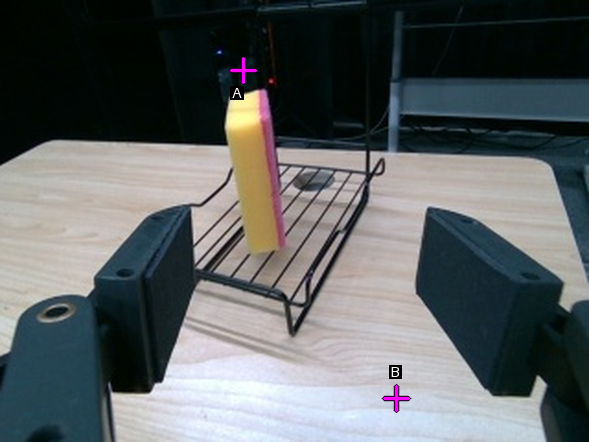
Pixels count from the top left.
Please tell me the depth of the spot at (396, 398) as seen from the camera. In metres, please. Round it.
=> 0.25
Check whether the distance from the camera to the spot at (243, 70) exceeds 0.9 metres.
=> Yes.
